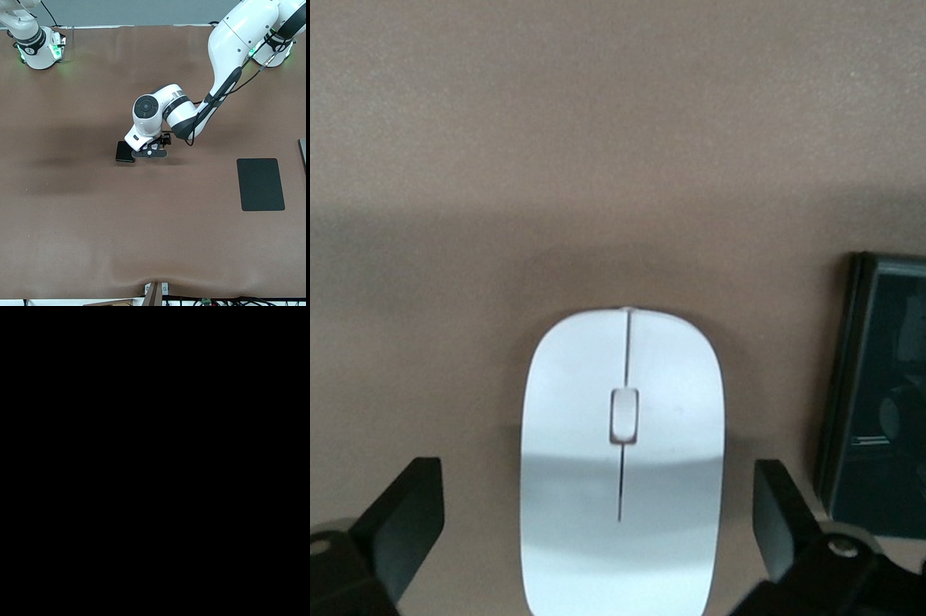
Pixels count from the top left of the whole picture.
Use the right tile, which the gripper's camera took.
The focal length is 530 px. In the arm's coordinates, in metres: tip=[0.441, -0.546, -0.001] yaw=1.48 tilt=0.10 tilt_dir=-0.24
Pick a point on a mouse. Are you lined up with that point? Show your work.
Mouse: pixel (622, 458)
Spot straight below the gripper: (598, 494)
Offset right in the image ≈ 0.008 m
Offset up in the image ≈ 0.021 m
Image right, in the arm's axes = (cos(yaw), sin(yaw)) = (cos(1.48), sin(1.48)) = (0.091, 0.996)
Image up, in the arm's axes = (-sin(yaw), cos(yaw)) = (-0.996, 0.091)
Move = offset right · image right + offset up · image up = 0.008 · (0.091, 0.996) + 0.021 · (-0.996, 0.091) = (-0.020, 0.010) m
Goal = tip + move = (0.441, -0.546) + (-0.020, 0.010) = (0.421, -0.536) m
Distance to move = √((-0.020)² + 0.010²) = 0.022 m
Lined up (within 0.02 m)? 0.022 ≥ 0.02, so no
